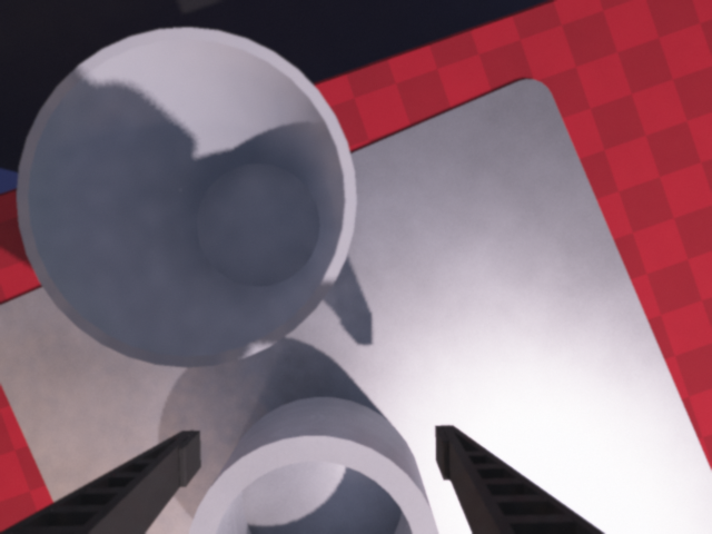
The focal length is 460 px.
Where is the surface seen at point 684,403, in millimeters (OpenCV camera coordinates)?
(157, 65, 220)

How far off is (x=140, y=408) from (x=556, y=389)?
0.196 metres

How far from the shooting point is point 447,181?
215 mm

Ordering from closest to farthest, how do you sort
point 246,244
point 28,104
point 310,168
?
point 310,168, point 246,244, point 28,104

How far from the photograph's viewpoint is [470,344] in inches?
8.53

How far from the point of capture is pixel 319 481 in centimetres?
21.7

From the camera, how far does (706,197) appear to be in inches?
8.61

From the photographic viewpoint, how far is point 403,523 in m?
0.209

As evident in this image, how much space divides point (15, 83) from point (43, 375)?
352 mm

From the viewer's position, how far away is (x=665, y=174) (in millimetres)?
219

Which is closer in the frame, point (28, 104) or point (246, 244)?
point (246, 244)

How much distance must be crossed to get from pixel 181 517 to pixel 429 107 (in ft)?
0.742

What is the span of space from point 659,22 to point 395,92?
12.9cm

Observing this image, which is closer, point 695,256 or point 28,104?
point 695,256

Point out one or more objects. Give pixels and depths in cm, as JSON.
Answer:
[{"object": "cup", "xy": [186, 197], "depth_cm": 19.8}]

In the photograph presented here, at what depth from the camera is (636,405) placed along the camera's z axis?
0.713 feet

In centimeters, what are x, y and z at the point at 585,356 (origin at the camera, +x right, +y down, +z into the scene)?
(10.8, 4.2, 21.7)

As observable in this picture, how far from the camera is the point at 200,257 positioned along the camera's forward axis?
0.206 meters
